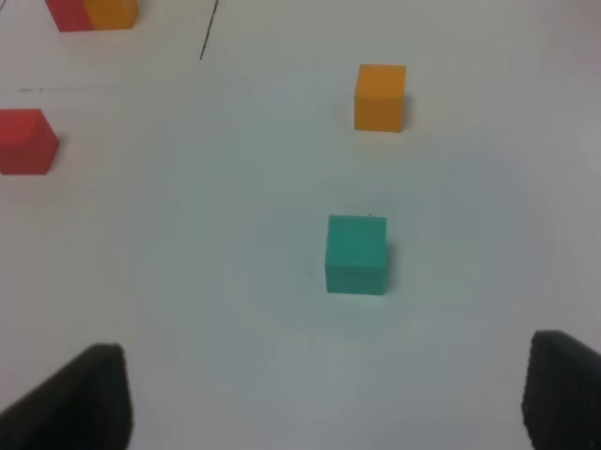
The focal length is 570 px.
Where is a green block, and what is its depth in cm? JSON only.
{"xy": [356, 254], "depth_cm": 38.7}
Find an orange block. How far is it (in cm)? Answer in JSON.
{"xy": [380, 97], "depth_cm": 47.5}
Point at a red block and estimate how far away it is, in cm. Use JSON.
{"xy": [27, 141], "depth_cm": 48.0}
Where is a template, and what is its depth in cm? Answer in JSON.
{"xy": [90, 14], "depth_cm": 61.0}
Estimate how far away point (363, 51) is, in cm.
57.8
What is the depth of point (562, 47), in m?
0.562
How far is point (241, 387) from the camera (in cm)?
37.6
